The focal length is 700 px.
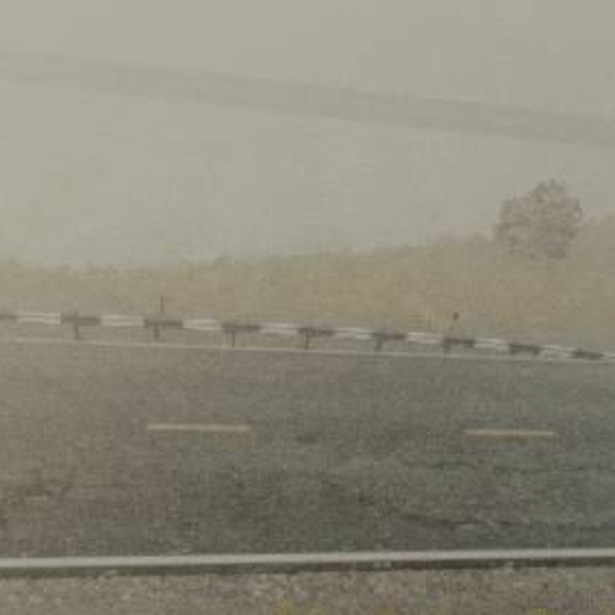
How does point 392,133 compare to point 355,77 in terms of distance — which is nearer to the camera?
point 392,133

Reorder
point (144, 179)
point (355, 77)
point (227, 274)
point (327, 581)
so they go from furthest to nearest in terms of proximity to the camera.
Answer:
point (355, 77), point (144, 179), point (227, 274), point (327, 581)

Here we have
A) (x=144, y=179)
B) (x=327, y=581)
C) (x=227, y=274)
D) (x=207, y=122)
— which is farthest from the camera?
(x=207, y=122)

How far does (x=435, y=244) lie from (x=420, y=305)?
537 centimetres

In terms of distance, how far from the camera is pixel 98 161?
110 feet

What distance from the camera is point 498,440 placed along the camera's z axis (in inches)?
634

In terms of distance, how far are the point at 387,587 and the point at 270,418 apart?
16.6 feet

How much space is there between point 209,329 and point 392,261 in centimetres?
848

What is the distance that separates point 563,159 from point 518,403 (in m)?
29.2

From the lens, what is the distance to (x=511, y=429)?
54.2ft

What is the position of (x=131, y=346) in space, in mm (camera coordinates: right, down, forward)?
(-4521, 1065, 18508)

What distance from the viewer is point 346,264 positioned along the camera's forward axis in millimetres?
24309

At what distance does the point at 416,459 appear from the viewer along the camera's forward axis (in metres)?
15.2

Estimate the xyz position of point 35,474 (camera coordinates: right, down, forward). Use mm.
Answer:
(-5294, 3328, 13949)

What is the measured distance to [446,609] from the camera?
1208 centimetres

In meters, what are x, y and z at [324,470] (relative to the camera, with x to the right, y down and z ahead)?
(0.42, 3.51, 14.70)

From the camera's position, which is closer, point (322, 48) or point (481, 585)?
point (481, 585)

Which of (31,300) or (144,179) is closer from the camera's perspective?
(31,300)

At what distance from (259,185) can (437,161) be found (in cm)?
1187

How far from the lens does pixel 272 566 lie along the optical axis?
41.2 feet

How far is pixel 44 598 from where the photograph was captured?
11.7m
